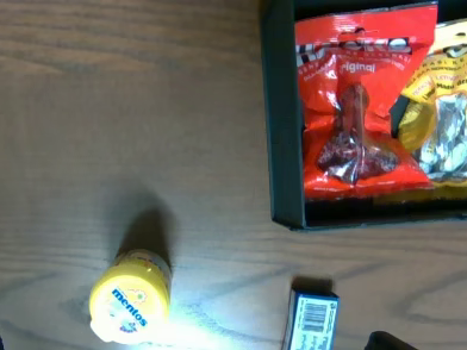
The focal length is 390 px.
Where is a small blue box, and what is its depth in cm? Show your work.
Location: (312, 316)
Endpoints: (286, 331), (333, 339)
Size in pixels = √((333 - 286)² + (339 - 331)²) = 48 px
Physical size ≈ 4.2 cm
Depth = focal length × physical size / size in pixels = 390 × 4.2 / 48 = 34.1 cm
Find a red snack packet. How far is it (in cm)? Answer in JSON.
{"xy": [362, 48], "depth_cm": 29.2}
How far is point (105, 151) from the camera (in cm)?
34.8
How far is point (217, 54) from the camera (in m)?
0.341
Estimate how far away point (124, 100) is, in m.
0.344
